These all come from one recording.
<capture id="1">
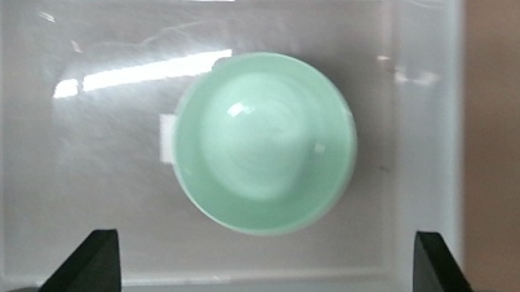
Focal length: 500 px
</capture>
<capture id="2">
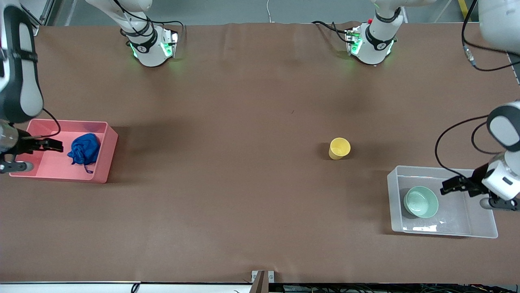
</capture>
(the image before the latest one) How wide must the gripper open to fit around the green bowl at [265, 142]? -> roughly 130 mm
